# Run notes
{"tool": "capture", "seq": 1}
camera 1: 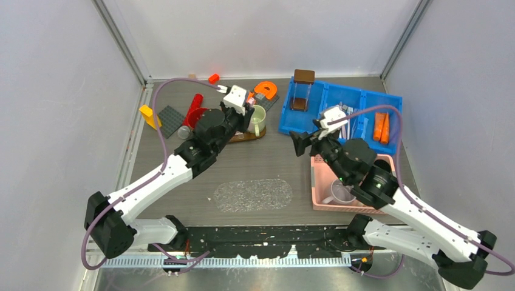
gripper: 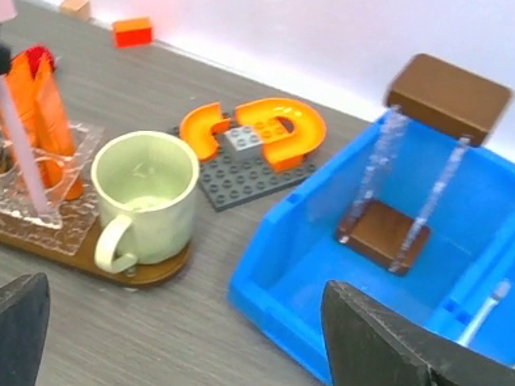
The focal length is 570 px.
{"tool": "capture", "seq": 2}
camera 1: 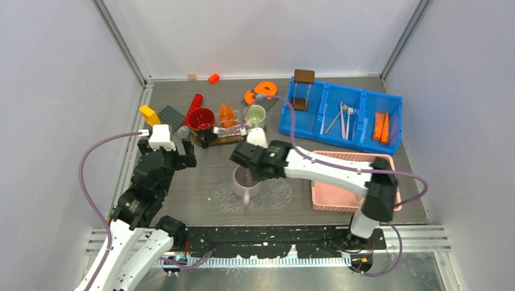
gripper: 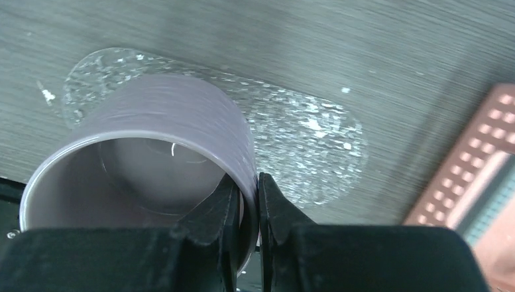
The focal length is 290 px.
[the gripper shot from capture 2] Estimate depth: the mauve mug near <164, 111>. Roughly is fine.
Its depth is about 11cm.
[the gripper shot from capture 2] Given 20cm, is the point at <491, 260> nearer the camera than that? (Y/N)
N
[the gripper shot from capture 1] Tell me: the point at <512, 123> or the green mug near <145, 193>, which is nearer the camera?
Closer: the green mug near <145, 193>
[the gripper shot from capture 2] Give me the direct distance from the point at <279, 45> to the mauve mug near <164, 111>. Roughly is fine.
Roughly 17cm in a straight line.
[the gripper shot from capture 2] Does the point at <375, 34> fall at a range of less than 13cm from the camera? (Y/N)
N
